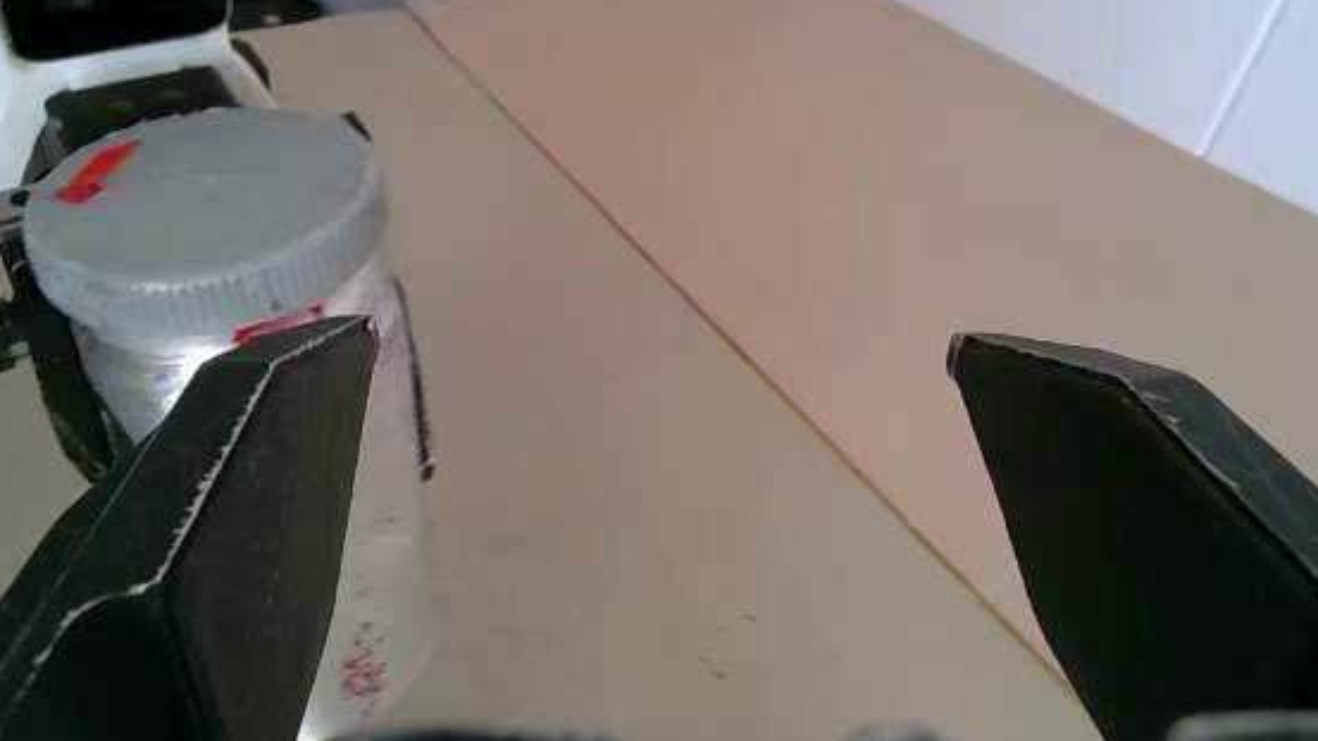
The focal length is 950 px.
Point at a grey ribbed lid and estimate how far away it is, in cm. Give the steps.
Pixel: (234, 218)
Edge pixels: (28, 259), (379, 189)
Size in pixels = √((379 − 28)² + (259 − 189)²) = 358 px
Real size ≈ 4.9 cm
Depth = focal length × real size ÷ size in pixels = 950 × 4.9 ÷ 358 = 13.0 cm
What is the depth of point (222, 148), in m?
0.15
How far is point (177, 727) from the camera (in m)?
0.06
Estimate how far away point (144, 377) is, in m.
0.14
